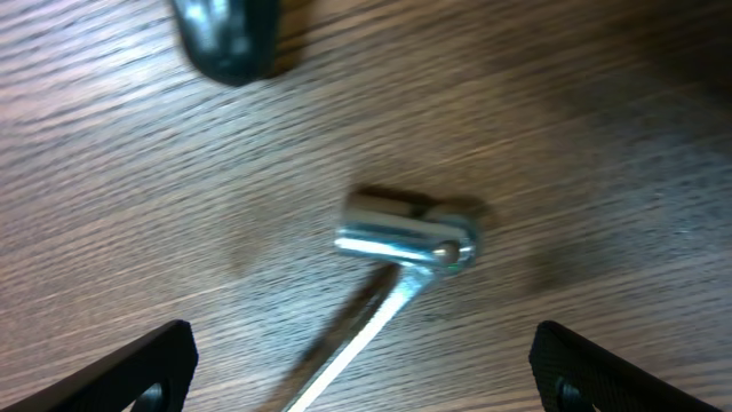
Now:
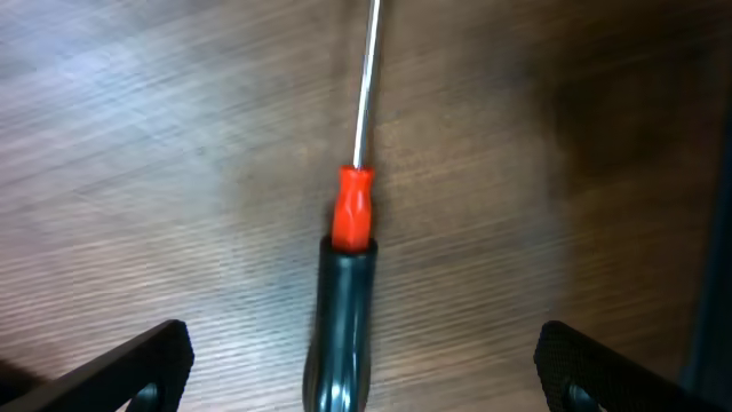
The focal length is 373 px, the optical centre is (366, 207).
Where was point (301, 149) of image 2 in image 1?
out of view
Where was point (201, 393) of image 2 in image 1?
[53, 58]
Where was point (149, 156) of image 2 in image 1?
out of view
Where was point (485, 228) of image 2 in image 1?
out of view
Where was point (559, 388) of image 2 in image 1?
on the gripper
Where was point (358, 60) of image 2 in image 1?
out of view
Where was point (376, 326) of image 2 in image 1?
out of view
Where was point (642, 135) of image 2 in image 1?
out of view
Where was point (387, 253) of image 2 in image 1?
out of view
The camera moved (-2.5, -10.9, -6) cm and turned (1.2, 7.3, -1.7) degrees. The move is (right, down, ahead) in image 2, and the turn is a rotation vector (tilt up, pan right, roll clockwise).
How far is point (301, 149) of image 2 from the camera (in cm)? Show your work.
In image 1: out of view, so can't triangulate
Estimated depth ≈ 11.3 cm
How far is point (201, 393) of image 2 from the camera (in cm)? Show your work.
In image 1: (53, 58)
Lens distortion: small
With the camera's turn undone = (53, 58) rotated by (-1.2, -7.3, 1.7) degrees = (-29, 38)
Disparity in y = 38 - 393 = -355 px
Pixels from centre = 38 - 207 = -169 px
Depth = (focal length * move down - pixels from centre * move ahead) / disparity = (373 * (-10.9) - (-169) * (-6)) / (-355) = (-4065.7 - 1014) / (-355) = -5079.7 / (-355) = 14.3 cm
